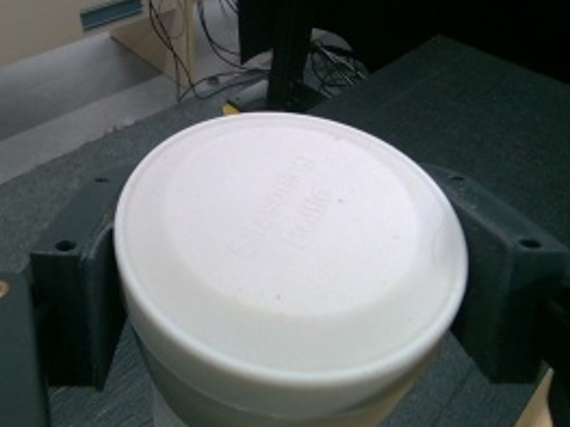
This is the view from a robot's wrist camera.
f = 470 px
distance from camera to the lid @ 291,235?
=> Around 73 millimetres.
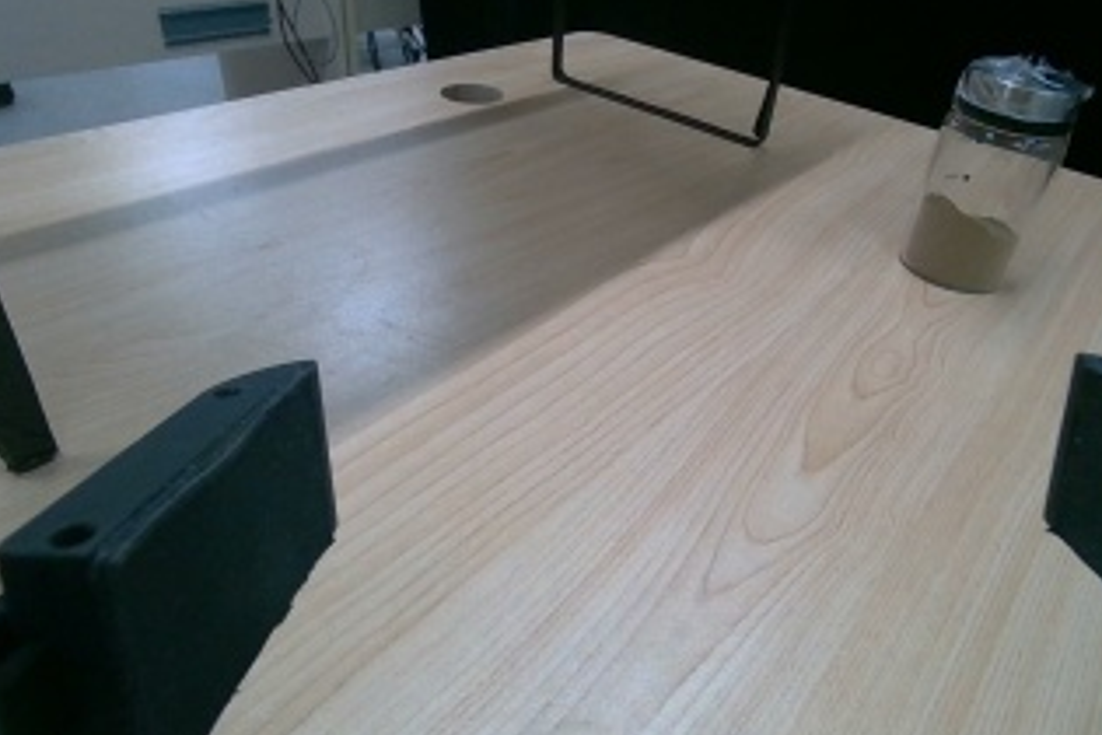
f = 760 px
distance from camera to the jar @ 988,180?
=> Around 404 millimetres.
